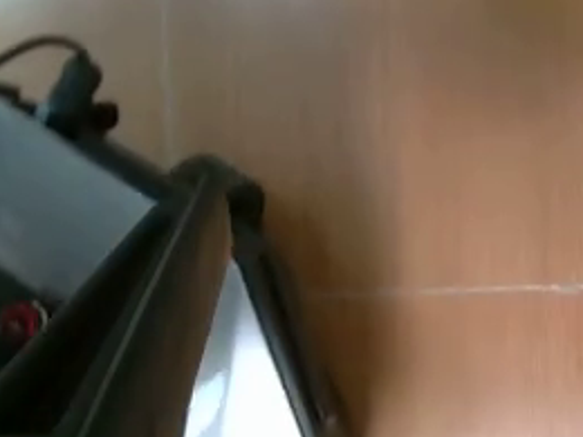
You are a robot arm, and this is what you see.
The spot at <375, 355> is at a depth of 29 inches.
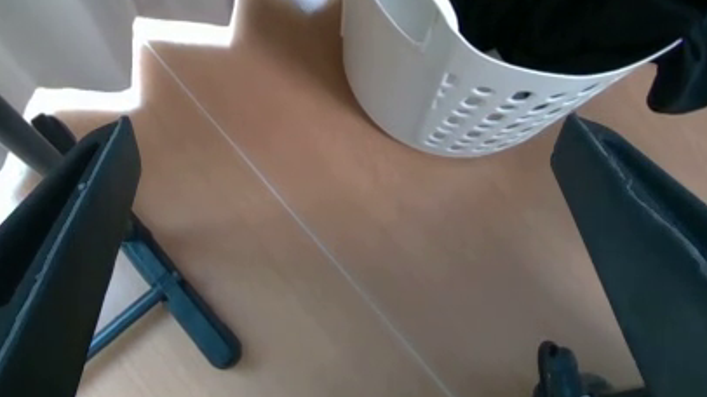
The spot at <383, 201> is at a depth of 32 inches.
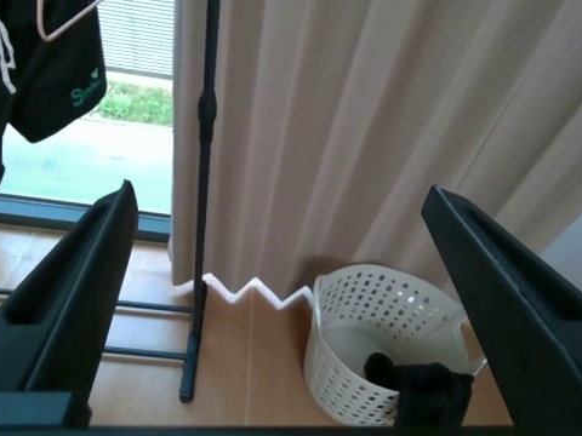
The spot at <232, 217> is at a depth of 45 inches.
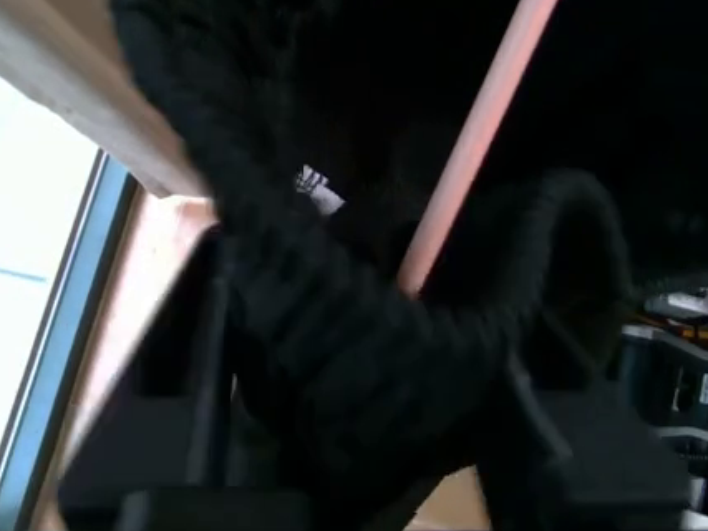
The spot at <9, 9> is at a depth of 12 inches.
